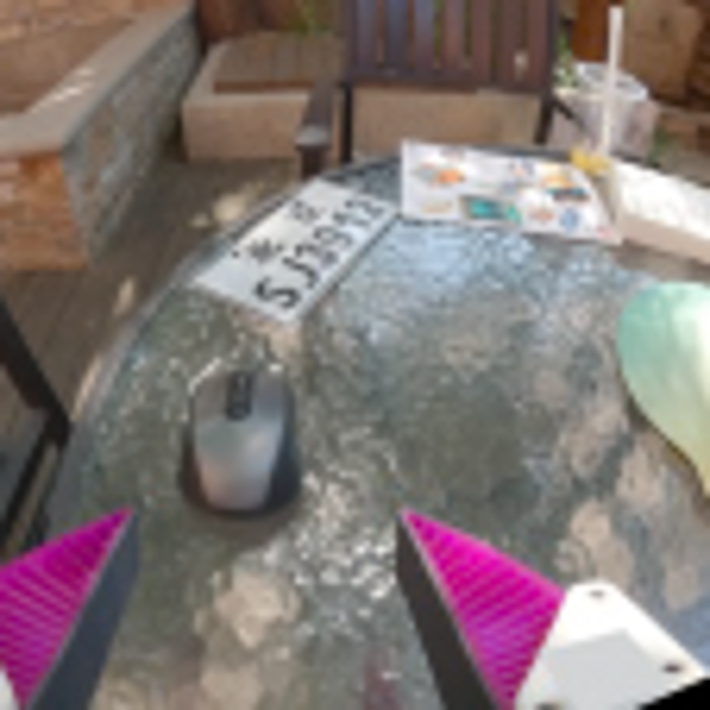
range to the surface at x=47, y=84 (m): 2.67
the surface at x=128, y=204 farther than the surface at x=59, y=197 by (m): 0.45
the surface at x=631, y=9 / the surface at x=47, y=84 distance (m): 3.73
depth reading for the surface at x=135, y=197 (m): 1.85
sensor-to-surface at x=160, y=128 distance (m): 2.06
